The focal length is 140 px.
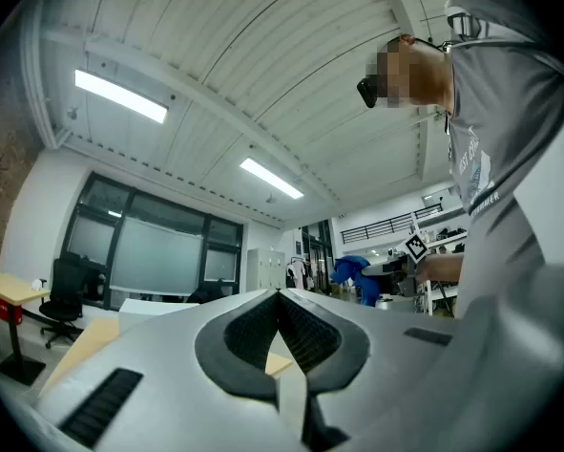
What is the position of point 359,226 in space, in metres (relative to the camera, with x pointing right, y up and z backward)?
(4.017, -0.076, -7.012)

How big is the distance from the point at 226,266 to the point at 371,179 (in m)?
3.825

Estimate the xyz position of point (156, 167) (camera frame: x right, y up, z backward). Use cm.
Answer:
(-237.5, 107.7, -205.9)

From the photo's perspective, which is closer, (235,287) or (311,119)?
(311,119)

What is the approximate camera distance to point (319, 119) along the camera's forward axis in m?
1.533

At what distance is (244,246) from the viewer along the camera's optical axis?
3.602 m

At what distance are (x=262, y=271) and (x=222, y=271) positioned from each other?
3.253 ft

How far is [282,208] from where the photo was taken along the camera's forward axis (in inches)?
151.33

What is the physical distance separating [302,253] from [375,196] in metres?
3.222

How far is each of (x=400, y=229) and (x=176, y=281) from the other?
8838 mm

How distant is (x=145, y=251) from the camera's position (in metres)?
2.103

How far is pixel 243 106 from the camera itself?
1.331 metres

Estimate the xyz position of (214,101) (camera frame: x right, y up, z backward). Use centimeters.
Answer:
(-68.2, 125.2, -108.3)

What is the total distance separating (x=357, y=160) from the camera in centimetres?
217.1

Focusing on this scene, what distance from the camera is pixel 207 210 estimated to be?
124.12 inches

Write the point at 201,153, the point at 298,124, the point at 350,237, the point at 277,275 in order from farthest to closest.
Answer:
the point at 350,237
the point at 277,275
the point at 201,153
the point at 298,124

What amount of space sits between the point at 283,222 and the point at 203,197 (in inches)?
102.34

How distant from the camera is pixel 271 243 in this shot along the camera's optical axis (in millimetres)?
4227

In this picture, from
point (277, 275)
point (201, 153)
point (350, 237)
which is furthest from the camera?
point (350, 237)

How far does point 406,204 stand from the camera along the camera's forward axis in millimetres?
6082

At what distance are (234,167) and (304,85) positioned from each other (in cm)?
167.5

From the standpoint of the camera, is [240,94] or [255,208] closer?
[240,94]

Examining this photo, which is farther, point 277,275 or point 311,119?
point 277,275
